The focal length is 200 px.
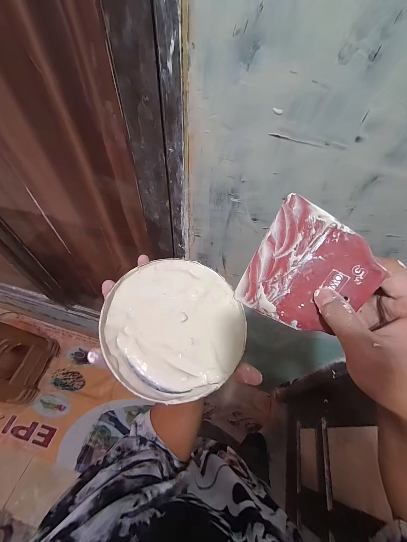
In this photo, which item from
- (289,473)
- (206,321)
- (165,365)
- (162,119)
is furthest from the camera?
(289,473)

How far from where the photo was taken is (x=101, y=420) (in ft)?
3.89

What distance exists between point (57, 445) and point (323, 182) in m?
1.67

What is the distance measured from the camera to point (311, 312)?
0.20 meters

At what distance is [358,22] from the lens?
0.666 feet

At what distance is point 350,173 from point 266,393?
1367mm

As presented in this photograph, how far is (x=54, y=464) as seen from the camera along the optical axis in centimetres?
106.3

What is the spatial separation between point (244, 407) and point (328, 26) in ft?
5.00

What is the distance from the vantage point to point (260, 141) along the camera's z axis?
30.3cm

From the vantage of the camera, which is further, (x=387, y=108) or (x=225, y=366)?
(x=387, y=108)

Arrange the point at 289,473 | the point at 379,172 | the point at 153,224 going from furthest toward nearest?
the point at 289,473 → the point at 153,224 → the point at 379,172

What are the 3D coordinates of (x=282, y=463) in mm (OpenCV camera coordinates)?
(419, 1019, 1083)

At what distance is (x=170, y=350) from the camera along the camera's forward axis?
20.8 centimetres

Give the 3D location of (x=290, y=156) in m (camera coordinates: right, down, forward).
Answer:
(0.131, -0.173, 0.307)

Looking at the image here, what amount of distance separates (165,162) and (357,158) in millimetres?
303

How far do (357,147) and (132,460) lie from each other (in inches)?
20.95

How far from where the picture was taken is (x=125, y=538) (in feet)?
0.65

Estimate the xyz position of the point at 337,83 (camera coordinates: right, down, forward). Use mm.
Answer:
(155, -218, 237)

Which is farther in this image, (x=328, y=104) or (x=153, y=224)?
(x=153, y=224)

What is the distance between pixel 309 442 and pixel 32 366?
1530 mm

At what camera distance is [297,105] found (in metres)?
0.26

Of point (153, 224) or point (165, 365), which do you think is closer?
point (165, 365)

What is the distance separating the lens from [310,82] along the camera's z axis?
0.795 ft
